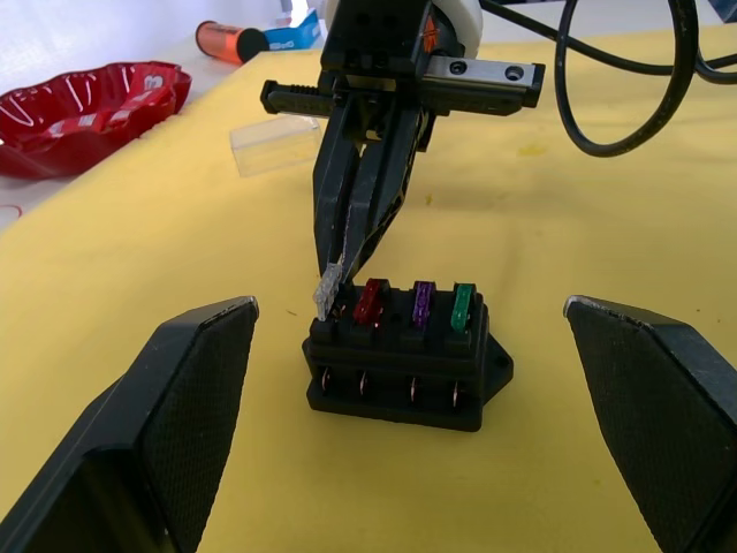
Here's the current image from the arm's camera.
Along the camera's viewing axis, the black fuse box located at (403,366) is 6.2 in out.
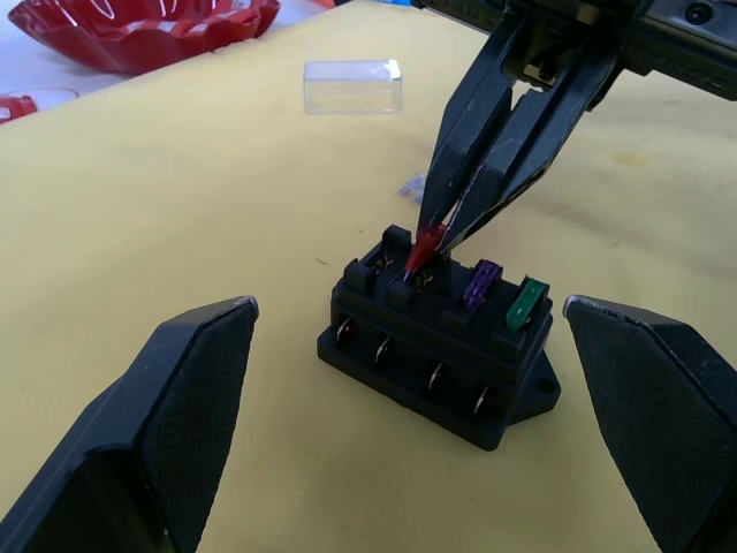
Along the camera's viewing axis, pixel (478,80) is 5.3 in out.
